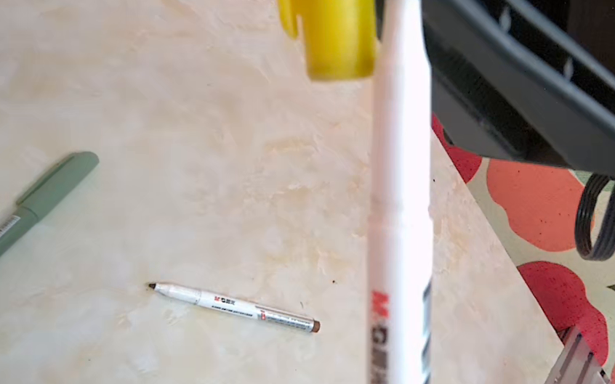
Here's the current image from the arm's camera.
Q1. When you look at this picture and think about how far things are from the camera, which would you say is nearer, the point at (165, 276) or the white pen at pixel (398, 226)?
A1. white pen at pixel (398, 226)

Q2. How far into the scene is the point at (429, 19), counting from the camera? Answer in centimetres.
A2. 7.8

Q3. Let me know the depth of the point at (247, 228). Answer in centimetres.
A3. 41.8

